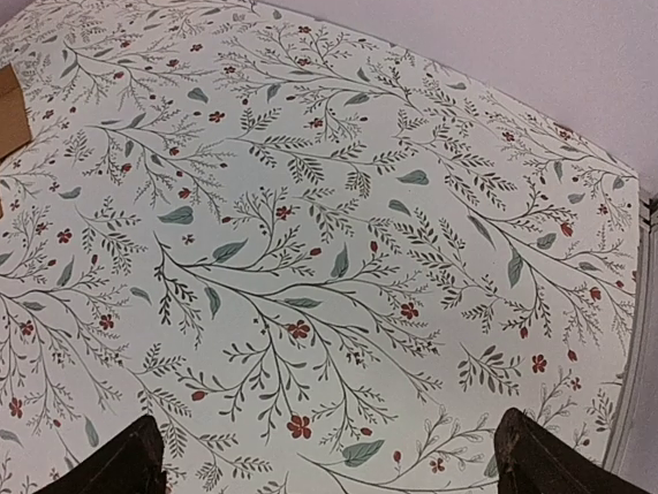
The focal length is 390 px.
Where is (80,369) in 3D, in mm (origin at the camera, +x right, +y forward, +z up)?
(-206, 271, -103)

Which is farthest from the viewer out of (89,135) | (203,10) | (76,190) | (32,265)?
(203,10)

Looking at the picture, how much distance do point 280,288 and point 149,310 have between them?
11.2 cm

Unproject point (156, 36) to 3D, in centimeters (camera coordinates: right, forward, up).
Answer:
(-24.3, 46.1, 29.6)

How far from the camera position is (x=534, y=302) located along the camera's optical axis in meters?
0.324

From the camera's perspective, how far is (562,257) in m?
0.347

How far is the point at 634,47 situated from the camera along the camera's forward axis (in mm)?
299

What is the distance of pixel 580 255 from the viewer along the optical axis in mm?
349

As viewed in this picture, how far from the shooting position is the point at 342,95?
1.373 ft

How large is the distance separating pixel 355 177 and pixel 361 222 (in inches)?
1.92

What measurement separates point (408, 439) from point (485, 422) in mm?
65

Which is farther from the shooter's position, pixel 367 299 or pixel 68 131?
pixel 68 131

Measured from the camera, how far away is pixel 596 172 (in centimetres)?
40.2

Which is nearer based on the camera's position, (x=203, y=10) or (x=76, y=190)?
(x=76, y=190)

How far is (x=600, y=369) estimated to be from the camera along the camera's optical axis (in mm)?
297

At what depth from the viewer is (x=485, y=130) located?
412 mm

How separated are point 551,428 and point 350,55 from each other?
0.462m

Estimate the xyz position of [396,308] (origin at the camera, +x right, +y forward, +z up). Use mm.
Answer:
(55, 315, -50)

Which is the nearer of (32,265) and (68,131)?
(32,265)

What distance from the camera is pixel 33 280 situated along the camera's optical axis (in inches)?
11.78

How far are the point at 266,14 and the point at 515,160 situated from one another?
0.390 m

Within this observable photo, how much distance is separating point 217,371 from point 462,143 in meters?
0.331

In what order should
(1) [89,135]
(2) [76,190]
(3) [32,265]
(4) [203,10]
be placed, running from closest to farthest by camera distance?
1. (3) [32,265]
2. (2) [76,190]
3. (1) [89,135]
4. (4) [203,10]
